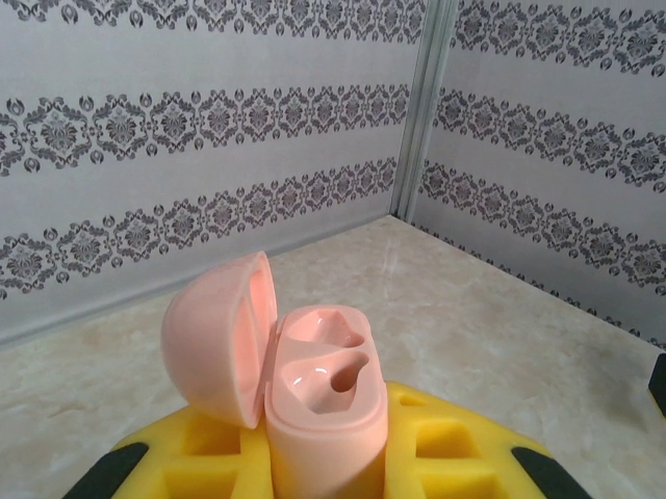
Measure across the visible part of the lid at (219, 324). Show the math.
Real size ≈ 2.8 cm
Edge pixels: (205, 412), (229, 263)
Size in the image = √((229 − 205)² + (412 − 263)²) = 151 px
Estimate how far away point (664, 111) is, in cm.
50.9
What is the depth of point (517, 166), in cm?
66.4
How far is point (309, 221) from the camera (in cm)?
70.7
